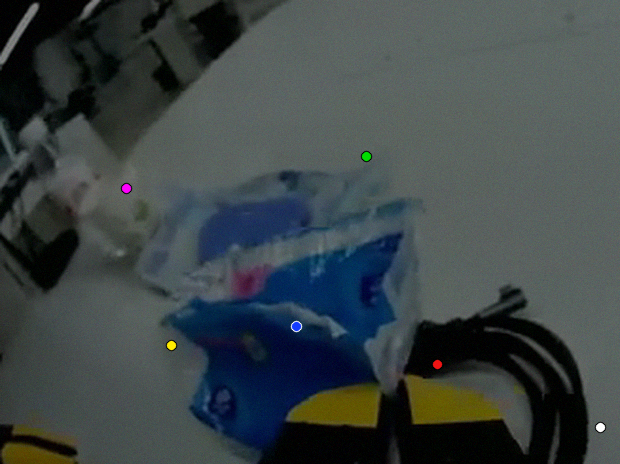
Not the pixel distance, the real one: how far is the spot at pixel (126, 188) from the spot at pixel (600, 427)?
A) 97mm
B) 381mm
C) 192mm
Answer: B)
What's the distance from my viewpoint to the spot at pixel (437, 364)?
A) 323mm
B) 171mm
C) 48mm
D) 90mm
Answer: B)
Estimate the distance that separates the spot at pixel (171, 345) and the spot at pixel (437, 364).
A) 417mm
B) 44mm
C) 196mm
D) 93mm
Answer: C)
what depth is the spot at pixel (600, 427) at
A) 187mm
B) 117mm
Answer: B)
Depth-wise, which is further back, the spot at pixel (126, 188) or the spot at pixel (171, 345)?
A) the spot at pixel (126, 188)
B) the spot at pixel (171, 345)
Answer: A)
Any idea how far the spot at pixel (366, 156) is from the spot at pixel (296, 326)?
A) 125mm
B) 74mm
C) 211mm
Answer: C)
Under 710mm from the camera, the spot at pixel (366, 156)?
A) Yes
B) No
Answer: A)
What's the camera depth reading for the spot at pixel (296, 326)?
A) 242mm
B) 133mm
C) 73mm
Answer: B)
